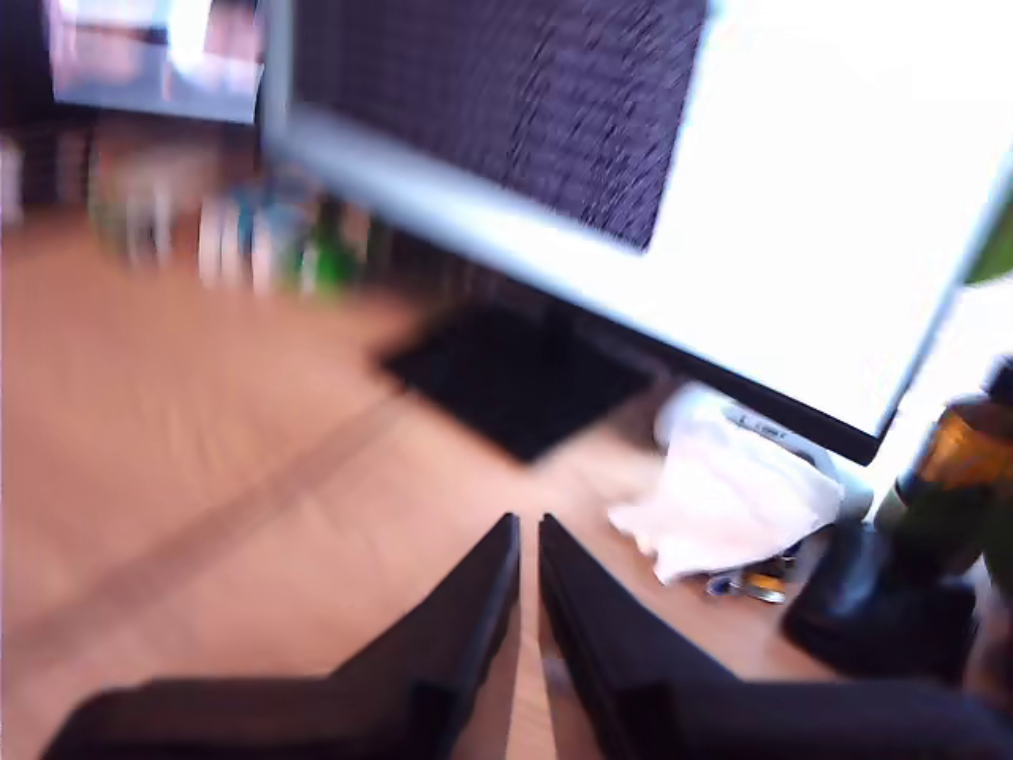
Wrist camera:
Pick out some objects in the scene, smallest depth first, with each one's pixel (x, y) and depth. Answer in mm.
1. computer monitor: [787, 200], 370 mm
2. black plastic object: [868, 608], 412 mm
3. amber bottle: [955, 501], 435 mm
4. small metal object: [727, 583], 439 mm
5. small metal object: [762, 586], 446 mm
6. white cloth: [727, 496], 454 mm
7. black plastic object: [524, 383], 598 mm
8. white bottle: [263, 255], 682 mm
9. computer monitor: [195, 59], 682 mm
10. white bottle: [211, 222], 693 mm
11. white bottle: [231, 260], 697 mm
12. green bottle: [326, 265], 703 mm
13. white bottle: [11, 211], 748 mm

